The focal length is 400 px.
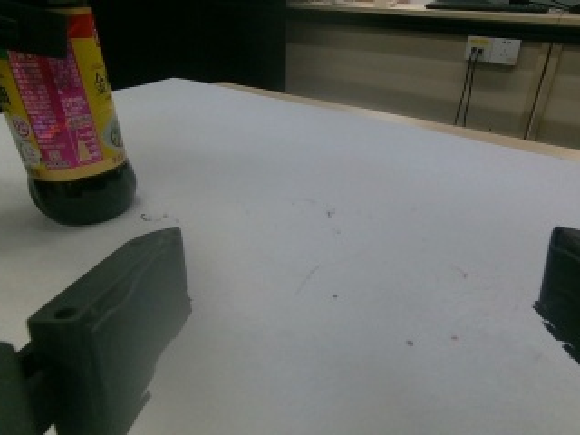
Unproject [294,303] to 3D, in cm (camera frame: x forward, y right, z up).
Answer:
(20.6, 0.3, -4.5)

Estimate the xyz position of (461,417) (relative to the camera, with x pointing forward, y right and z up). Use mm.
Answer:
(146, 66, -77)

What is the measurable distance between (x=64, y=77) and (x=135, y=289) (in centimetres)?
21.7

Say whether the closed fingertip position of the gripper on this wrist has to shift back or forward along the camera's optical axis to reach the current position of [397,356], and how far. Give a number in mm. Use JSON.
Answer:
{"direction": "forward", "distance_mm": 61}

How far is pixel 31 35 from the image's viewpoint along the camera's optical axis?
0.688 feet

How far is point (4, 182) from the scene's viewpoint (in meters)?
0.348

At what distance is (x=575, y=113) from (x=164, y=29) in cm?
132.4

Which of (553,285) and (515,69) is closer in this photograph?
(553,285)

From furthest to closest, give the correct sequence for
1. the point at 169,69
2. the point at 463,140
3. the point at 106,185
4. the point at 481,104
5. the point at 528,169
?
the point at 481,104
the point at 169,69
the point at 463,140
the point at 528,169
the point at 106,185

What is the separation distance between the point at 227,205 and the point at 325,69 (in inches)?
59.97

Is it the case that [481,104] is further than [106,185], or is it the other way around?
[481,104]

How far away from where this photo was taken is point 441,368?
0.165 meters

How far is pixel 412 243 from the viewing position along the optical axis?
246 millimetres

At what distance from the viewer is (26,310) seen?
0.212 meters

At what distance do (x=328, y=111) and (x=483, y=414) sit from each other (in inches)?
16.33

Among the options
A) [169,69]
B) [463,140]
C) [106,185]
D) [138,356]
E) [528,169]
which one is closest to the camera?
[138,356]

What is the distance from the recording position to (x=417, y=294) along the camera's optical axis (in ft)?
0.675

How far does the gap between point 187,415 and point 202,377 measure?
0.017 meters

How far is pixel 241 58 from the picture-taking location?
137.8 centimetres

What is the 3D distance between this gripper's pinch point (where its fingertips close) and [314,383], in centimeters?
8.3

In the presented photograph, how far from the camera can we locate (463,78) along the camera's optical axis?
1.378 metres

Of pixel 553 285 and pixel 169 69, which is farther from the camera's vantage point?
pixel 169 69

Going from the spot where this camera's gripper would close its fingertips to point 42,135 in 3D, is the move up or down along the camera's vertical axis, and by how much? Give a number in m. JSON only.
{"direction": "up", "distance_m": 0.056}

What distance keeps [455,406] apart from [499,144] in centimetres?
39.0

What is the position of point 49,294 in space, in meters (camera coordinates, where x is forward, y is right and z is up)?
(0.222, -0.127, -0.041)

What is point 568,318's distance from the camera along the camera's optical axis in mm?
73

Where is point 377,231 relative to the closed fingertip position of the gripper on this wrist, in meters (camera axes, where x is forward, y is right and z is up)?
(0.150, 0.040, -0.003)
